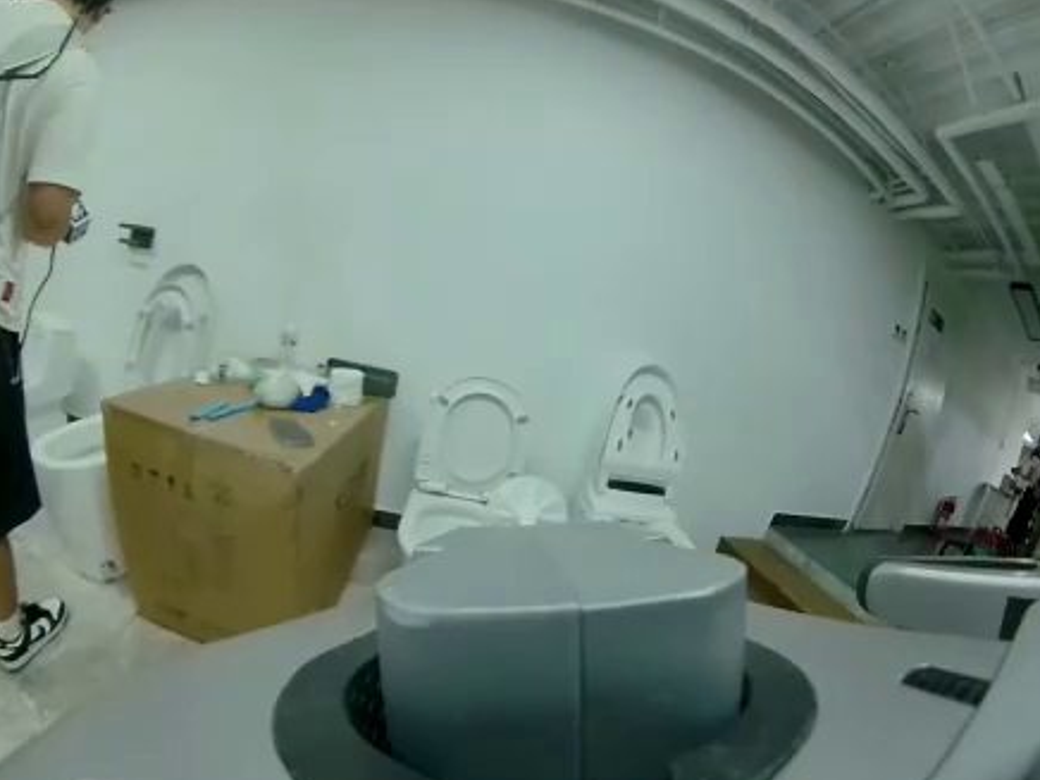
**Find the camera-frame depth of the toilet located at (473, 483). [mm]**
1196 millimetres

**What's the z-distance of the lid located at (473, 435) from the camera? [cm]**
119.3 centimetres

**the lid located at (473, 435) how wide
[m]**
0.333 metres

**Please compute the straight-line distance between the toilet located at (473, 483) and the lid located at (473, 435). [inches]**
6.5 inches

